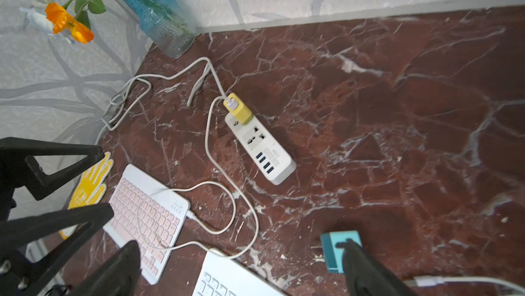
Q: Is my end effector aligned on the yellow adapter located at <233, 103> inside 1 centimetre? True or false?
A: false
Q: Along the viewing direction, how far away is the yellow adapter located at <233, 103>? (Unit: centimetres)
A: around 33.1 centimetres
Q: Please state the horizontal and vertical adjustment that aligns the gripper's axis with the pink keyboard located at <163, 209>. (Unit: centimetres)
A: left 16.2 centimetres, then down 23.4 centimetres
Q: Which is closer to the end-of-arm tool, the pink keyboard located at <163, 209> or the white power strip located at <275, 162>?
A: the white power strip
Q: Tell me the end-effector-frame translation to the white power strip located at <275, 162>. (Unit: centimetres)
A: right 5.4 centimetres, then down 9.5 centimetres, then forward 20.6 centimetres
